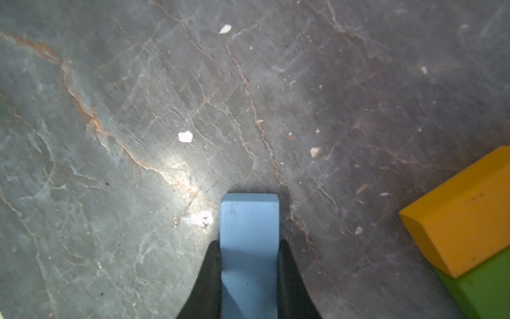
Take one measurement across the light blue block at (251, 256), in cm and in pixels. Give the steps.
Actual size ~ 2.6 cm
Edge pixels: (221, 256), (277, 256)
Size in pixels = 277 - 221 = 56 px
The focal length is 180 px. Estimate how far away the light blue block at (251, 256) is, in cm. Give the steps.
Distance from the camera = focal length * actual size / size in pixels = 180 * 2.6 / 56 = 8.4 cm
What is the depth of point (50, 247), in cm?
10.7
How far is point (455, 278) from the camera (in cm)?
8.3
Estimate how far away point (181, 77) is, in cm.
10.0
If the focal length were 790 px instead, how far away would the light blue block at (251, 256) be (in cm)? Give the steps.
Distance from the camera = focal length * actual size / size in pixels = 790 * 2.6 / 56 = 36.7 cm
